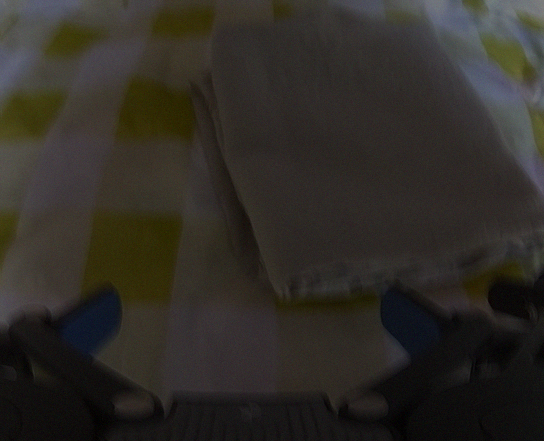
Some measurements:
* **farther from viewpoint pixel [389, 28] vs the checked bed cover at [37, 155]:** pixel [389, 28]
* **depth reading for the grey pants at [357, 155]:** 22.7cm
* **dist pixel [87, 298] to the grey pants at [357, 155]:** 16.6cm
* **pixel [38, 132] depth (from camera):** 25.8cm
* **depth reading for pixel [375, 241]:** 18.9cm
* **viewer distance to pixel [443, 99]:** 26.4cm
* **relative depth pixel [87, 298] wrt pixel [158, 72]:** -17.2cm
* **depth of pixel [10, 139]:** 25.2cm
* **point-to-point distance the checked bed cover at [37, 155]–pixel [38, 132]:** 2.4cm
